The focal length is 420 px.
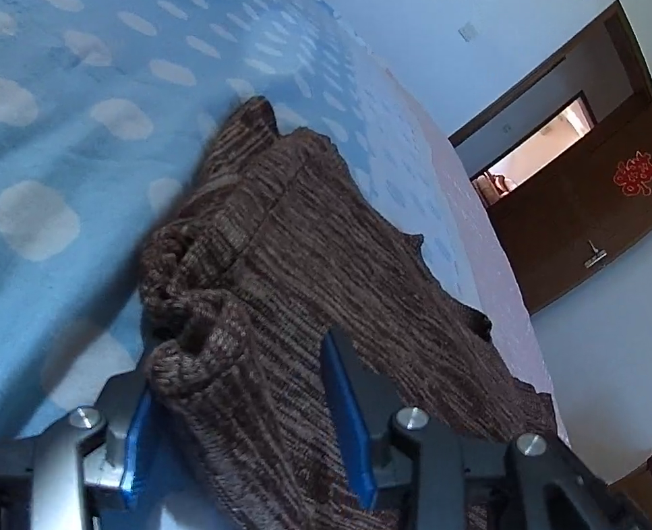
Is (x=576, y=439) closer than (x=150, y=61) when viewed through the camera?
No

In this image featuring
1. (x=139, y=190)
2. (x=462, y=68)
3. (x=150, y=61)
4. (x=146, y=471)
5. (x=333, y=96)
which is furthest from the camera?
(x=462, y=68)

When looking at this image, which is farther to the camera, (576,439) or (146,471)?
(576,439)

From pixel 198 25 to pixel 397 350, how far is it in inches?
10.87

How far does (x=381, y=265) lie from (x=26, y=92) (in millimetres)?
190

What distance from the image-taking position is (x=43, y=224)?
0.338 feet

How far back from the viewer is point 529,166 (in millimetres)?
4285

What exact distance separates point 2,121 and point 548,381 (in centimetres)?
76.2

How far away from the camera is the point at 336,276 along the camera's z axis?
0.605ft

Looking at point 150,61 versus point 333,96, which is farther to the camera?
point 333,96

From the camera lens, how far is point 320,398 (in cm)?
14.1

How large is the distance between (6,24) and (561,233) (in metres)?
2.755

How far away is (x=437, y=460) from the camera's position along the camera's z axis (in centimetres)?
7.0

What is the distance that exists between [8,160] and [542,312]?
260.0 cm

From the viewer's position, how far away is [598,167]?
2297mm

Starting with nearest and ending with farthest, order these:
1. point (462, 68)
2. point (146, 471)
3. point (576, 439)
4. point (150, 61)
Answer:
point (146, 471) → point (150, 61) → point (576, 439) → point (462, 68)

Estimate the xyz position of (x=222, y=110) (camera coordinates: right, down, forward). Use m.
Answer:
(-0.058, -0.090, 0.222)

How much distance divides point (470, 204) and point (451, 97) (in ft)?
5.308

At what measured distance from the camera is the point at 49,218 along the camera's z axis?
10.6 cm

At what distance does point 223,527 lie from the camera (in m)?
0.101

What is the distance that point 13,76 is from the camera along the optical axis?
11.6cm

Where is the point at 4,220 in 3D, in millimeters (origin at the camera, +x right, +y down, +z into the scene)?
(-92, -11, 92)

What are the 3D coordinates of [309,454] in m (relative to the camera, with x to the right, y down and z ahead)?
(-0.003, 0.063, 0.127)
